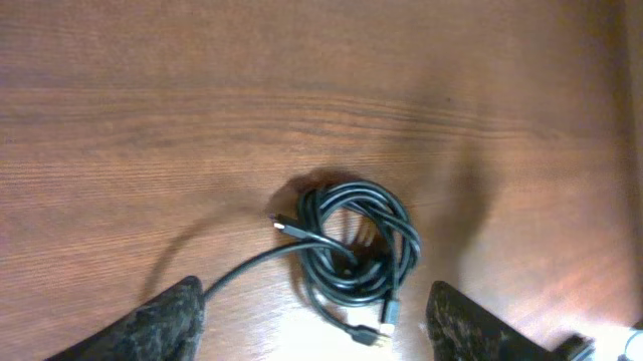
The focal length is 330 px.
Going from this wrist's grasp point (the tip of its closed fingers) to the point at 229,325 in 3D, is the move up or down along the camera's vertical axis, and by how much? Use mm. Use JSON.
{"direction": "down", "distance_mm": 69}

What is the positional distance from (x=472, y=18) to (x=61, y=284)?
1.578 feet

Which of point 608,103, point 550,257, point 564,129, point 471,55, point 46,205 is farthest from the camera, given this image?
point 608,103

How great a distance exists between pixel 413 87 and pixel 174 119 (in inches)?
9.37

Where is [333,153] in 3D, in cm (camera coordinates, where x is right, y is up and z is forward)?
(0.9, 2.4, 28.4)

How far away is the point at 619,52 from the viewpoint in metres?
0.69

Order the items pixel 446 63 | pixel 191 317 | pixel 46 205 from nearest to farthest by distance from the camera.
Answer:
1. pixel 191 317
2. pixel 46 205
3. pixel 446 63

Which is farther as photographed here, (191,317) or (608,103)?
(608,103)

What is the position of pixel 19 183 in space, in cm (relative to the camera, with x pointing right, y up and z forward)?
(-16.3, -0.1, 17.4)

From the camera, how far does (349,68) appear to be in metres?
0.30

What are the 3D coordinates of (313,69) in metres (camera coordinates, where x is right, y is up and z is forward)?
(-0.007, 0.095, 0.276)

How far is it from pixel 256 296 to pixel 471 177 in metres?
0.28

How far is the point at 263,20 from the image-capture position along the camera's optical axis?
0.25 m

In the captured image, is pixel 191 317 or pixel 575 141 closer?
pixel 191 317

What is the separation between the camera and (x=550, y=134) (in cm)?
50.4

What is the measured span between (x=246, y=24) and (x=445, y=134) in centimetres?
24.0

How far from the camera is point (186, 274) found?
0.710ft

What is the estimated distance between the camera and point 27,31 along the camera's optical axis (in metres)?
0.18

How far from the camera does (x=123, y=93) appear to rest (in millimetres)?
201

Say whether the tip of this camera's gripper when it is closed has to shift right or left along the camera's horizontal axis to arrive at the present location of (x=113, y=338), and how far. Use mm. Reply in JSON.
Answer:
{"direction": "left", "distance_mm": 38}

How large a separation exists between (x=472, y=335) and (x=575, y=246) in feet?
1.98

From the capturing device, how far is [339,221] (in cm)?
28.4

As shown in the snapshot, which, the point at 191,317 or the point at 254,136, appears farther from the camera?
the point at 254,136

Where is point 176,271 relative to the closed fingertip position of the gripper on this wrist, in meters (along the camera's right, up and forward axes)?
(-0.095, -0.026, 0.118)

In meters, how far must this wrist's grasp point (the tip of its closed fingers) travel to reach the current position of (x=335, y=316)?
0.20

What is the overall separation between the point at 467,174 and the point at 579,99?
0.36 m

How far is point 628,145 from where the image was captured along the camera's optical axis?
69.7 cm
